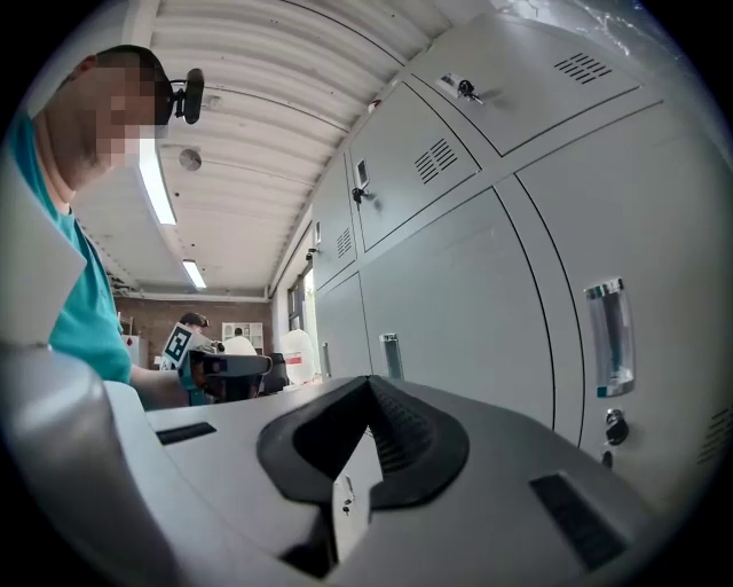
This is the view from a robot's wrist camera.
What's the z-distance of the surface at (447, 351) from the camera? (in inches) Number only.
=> 8
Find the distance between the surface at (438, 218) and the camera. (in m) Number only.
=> 0.23
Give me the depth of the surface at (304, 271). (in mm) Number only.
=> 3230
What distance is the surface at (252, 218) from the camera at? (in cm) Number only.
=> 199
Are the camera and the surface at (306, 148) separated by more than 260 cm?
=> no
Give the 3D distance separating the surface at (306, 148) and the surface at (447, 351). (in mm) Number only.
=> 1924
